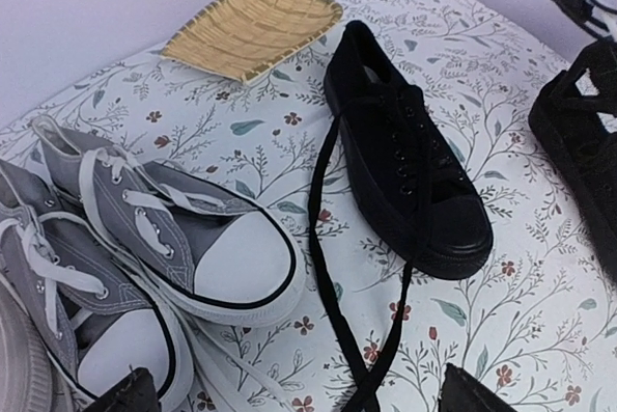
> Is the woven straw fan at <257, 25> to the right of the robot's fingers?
No
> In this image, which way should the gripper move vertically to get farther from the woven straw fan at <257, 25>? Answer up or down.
Down
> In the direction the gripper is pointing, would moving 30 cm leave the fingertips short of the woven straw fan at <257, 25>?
Yes
